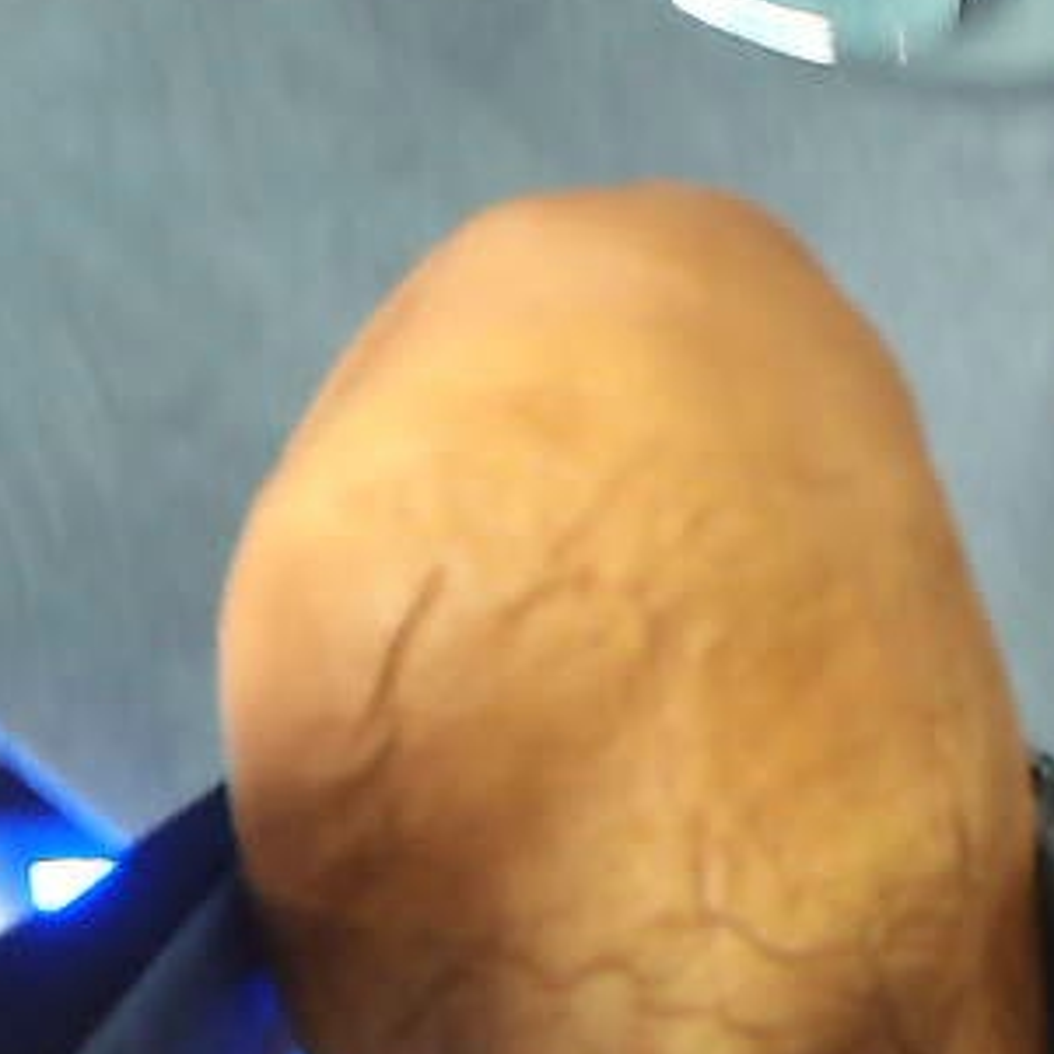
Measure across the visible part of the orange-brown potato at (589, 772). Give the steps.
Real size ≈ 5.2 cm
Endpoints: (236, 817), (1018, 719)
Size in pixels = √((1018 − 236)² + (817 − 719)²) = 788 px
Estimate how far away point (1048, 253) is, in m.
0.35
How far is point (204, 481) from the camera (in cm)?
36.1
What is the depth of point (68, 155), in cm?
37.2
